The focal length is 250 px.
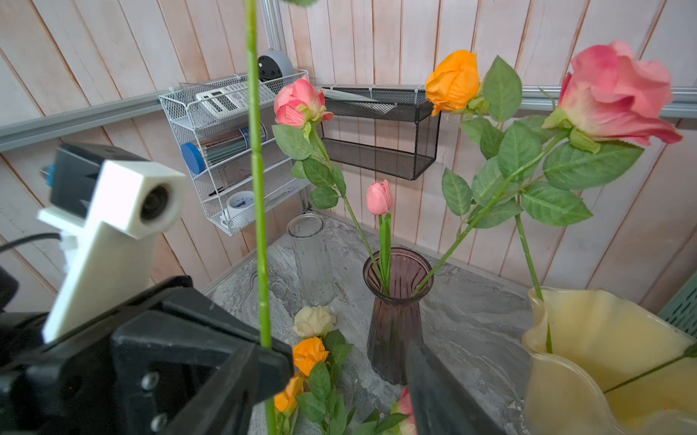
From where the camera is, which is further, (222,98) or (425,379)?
(222,98)

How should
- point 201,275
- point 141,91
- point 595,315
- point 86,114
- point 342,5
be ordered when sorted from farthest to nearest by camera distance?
point 201,275, point 342,5, point 141,91, point 86,114, point 595,315

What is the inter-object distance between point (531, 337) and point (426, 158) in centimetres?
39.5

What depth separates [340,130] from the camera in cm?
79.1

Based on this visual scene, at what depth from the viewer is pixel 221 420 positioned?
0.222 ft

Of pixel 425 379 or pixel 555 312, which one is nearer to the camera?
pixel 425 379

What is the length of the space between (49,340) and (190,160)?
1.742ft

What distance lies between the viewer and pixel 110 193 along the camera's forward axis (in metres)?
0.107

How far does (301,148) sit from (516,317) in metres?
0.535

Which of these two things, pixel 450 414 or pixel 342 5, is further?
pixel 342 5

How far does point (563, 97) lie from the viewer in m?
0.216

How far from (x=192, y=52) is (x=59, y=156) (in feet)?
1.855

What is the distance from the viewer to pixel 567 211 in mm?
237

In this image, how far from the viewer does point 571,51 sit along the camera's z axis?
0.419 meters

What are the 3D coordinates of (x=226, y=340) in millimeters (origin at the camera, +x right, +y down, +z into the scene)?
(-60, 56, 123)

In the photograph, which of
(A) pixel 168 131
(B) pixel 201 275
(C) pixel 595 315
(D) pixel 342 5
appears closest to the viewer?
(C) pixel 595 315

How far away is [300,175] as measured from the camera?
377 mm

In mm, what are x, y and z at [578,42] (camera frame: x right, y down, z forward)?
(355, -254, 410)

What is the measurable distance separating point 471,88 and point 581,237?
428 millimetres

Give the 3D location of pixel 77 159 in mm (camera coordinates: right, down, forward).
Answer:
(-126, -25, 110)

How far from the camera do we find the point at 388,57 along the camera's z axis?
596 millimetres

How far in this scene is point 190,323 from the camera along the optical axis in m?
0.124

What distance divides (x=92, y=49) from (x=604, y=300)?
0.836 meters
